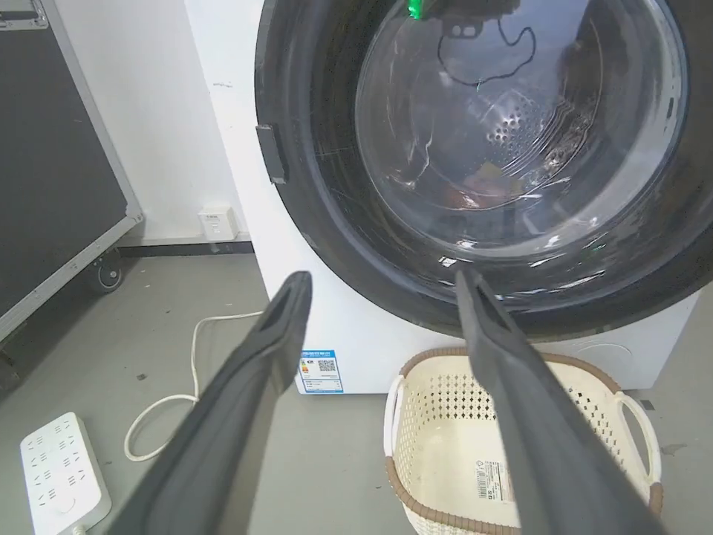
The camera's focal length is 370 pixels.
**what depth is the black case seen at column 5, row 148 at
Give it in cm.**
77.1 centimetres

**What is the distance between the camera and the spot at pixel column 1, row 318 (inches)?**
30.2 inches

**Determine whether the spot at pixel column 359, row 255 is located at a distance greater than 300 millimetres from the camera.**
yes

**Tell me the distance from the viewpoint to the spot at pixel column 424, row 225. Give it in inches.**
18.4 inches

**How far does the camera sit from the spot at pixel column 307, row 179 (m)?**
0.405 metres

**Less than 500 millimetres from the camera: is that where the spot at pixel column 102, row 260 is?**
no

